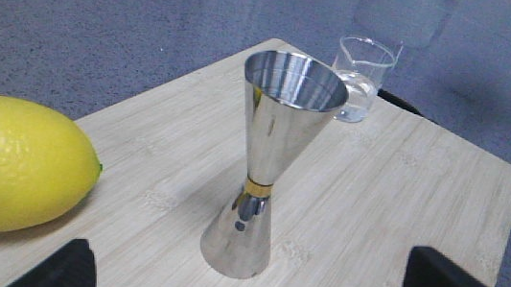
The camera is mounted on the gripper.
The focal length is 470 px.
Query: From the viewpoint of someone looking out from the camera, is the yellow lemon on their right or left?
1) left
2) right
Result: 1) left
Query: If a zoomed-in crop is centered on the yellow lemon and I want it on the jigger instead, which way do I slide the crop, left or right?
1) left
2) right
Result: 2) right
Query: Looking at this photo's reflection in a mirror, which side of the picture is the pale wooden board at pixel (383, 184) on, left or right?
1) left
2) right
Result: 1) left
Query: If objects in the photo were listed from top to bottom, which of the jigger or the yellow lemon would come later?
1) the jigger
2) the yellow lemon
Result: 2) the yellow lemon
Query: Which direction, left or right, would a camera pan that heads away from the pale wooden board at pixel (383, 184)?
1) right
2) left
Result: 2) left
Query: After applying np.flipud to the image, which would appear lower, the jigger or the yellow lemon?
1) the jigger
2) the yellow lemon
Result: 1) the jigger
